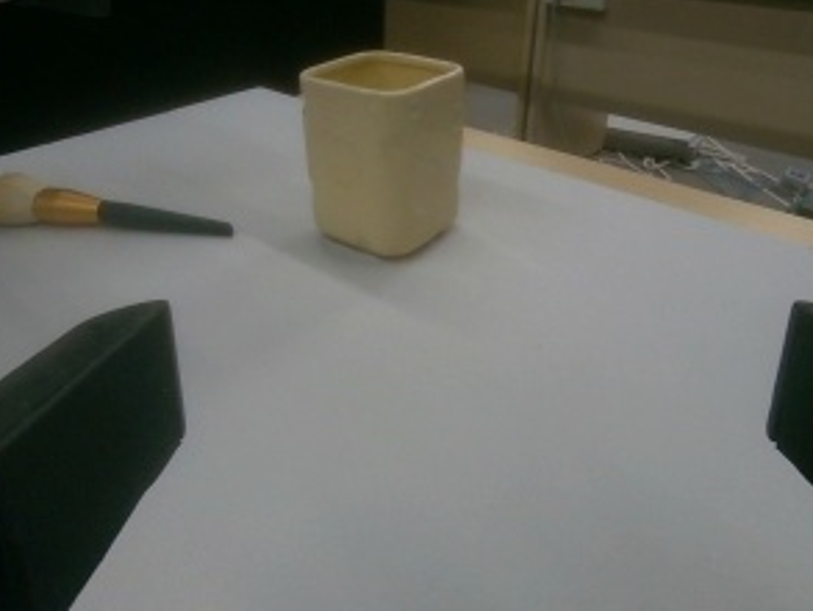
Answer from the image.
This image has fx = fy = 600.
Question: To drag the copper ferrule away from the cup, should I pull it leftward in the picture?
Answer: yes

Question: After mirroring the image left-to-right, would the cup sit to the left or right of the copper ferrule?
Answer: left

